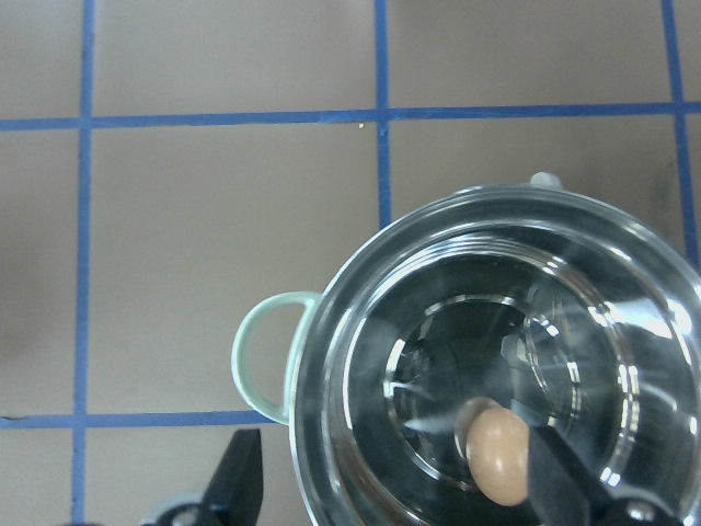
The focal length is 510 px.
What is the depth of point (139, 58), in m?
0.409
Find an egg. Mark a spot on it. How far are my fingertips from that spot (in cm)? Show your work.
Where the fingertips would meet: pixel (392, 446), depth ≈ 16.0 cm
Egg: pixel (497, 433), depth ≈ 30.7 cm
Ahead = object depth - fingertip depth = 30.7 - 16.0 = 14.7 cm
Right of the fingertips ≈ 7.4 cm
Down from the fingertips ≈ 4.5 cm
Distance = √(ahead² + right² + down²) = √(14.7² + 7.4² + 4.5²) = 17.1 cm
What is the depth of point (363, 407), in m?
0.334
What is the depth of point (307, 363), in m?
0.269
